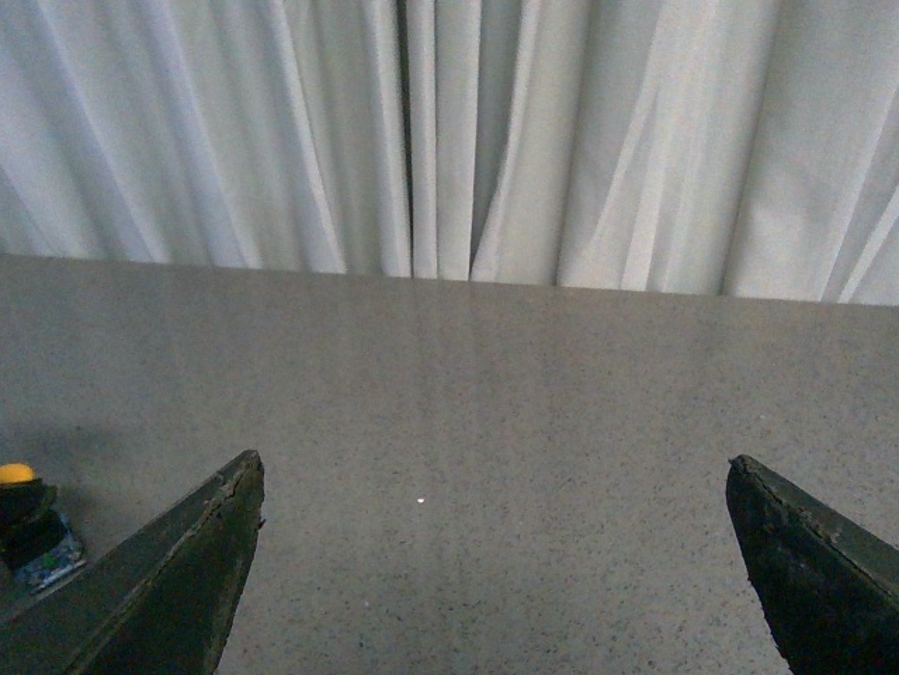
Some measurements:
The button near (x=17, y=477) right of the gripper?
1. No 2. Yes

1. No

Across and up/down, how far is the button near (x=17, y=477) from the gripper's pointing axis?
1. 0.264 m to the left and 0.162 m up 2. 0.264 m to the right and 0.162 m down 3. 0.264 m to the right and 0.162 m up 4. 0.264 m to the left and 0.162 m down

4. 0.264 m to the left and 0.162 m down

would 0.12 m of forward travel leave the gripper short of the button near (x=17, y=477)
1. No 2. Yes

2. Yes

